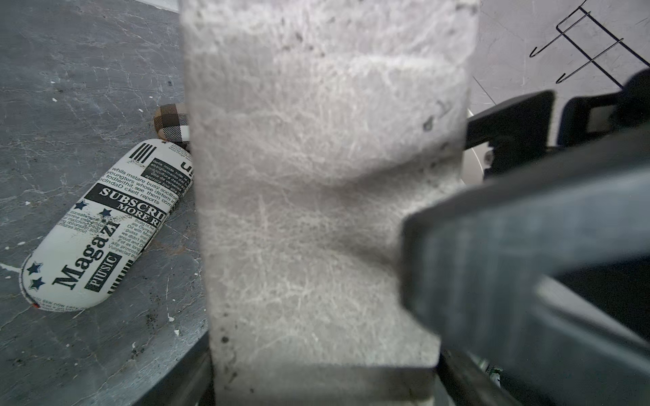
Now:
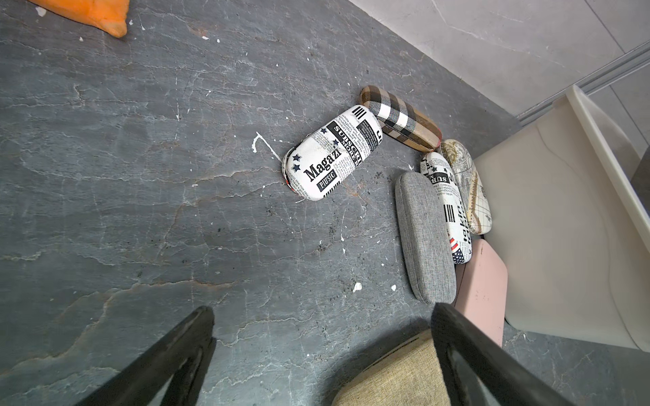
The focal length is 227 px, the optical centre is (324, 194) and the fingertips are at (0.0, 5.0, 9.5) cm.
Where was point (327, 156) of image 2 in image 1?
[93, 240]
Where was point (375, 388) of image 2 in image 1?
out of view
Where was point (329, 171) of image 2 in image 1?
[104, 258]
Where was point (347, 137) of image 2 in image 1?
[128, 195]
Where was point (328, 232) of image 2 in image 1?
[144, 325]
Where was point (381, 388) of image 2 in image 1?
out of view
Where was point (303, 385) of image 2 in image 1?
out of view
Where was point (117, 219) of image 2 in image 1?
out of view
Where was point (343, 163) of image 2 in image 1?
[127, 235]
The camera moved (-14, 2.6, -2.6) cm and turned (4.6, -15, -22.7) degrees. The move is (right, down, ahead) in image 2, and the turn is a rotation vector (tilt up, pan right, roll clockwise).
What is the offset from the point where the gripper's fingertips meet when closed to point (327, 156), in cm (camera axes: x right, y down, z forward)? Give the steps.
Same point in image 1: (93, 240)
Lens distortion: small
Corrected for the turn = (93, 240) rotated by (-4.6, 15, 22.7) degrees = (186, 182)
Parallax in x = 186 - 327 = -141 px
Pixels from centre = 186 - 324 = -138 px
Depth = (focal length * move right - pixels from centre * move ahead) / parallax = (227 * (-14) - (-138) * (-2.6)) / (-141) = (-3178 - 358.8) / (-141) = -3536.8 / (-141) = 25.1 cm
Right of the camera ≈ 0.4 cm
Down from the camera ≈ -3.9 cm
From the fingertips = (right, down, depth) - fingertips = (0.4, -3.9, 25.1) - (0.0, 5.0, 9.5) = (0.4, -8.9, 15.6) cm
Would the fingertips close on that exact spot? no
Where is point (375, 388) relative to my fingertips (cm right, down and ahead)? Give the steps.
Same point in image 1: out of view, so can't triangulate
Depth by eye ≈ 19.0 cm
Right of the camera ≈ 4.3 cm
Down from the camera ≈ 15.2 cm
From the fingertips = (right, down, depth) - fingertips = (4.3, 15.2, 19.0) - (0.0, 5.0, 9.5) = (4.3, 10.2, 9.5) cm
Would the fingertips close on that exact spot? no
